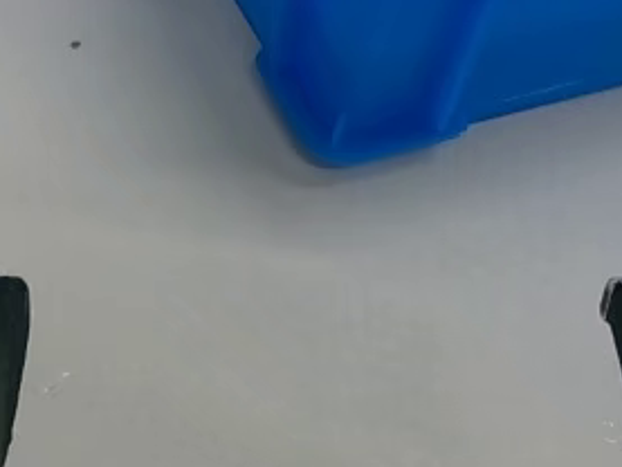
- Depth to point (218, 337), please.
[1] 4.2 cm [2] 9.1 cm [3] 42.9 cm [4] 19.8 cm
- [4]
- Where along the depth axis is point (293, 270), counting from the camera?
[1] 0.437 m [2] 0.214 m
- [2]
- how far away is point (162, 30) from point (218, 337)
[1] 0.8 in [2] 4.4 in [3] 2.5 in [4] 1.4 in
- [2]
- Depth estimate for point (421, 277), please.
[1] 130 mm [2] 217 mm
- [2]
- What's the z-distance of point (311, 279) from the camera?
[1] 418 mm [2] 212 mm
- [2]
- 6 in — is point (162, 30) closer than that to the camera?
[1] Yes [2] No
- [2]
